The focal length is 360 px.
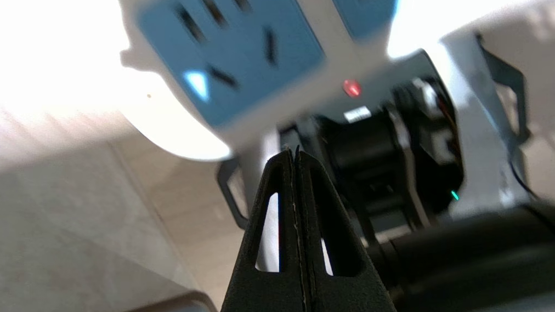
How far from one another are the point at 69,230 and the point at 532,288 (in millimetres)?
1008

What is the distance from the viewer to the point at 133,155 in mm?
836

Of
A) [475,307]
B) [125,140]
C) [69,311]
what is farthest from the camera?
[69,311]

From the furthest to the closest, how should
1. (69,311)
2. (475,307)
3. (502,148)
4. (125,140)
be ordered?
(69,311), (125,140), (502,148), (475,307)

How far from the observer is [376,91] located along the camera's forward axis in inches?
24.65

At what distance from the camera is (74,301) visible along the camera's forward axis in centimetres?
100.3

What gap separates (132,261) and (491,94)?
36.20 inches

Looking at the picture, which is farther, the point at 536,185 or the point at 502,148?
the point at 536,185

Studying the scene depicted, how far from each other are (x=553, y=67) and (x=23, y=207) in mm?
1271

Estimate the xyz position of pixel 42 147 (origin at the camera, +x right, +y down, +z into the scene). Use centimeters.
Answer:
(-57.5, -2.2, 84.1)

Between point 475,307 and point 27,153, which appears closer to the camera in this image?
point 475,307

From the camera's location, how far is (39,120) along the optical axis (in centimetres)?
82.7

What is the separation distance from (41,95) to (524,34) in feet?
3.44

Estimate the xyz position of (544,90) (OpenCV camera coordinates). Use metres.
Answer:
(0.568, -0.139, 0.791)

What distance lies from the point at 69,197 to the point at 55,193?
1.35 inches

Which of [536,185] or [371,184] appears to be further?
[536,185]

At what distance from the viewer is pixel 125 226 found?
911 millimetres

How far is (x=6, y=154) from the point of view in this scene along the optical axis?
0.86 m

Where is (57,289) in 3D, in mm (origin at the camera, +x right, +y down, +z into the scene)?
(-642, 389, 982)

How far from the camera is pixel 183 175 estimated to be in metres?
0.86

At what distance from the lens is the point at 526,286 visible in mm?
173

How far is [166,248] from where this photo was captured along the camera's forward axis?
0.94 meters

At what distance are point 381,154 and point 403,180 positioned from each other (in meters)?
0.06
